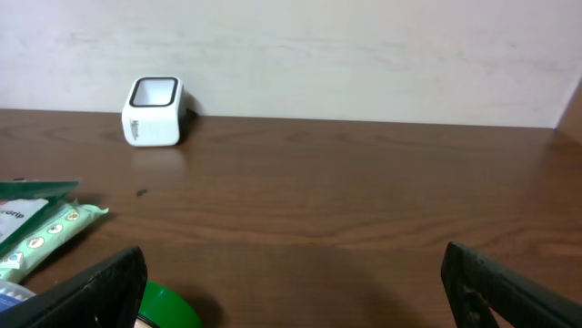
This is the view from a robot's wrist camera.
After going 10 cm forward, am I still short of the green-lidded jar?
nope
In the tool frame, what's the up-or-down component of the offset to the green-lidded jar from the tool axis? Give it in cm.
down: 9.6
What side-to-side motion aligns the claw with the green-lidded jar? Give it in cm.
left: 7.9
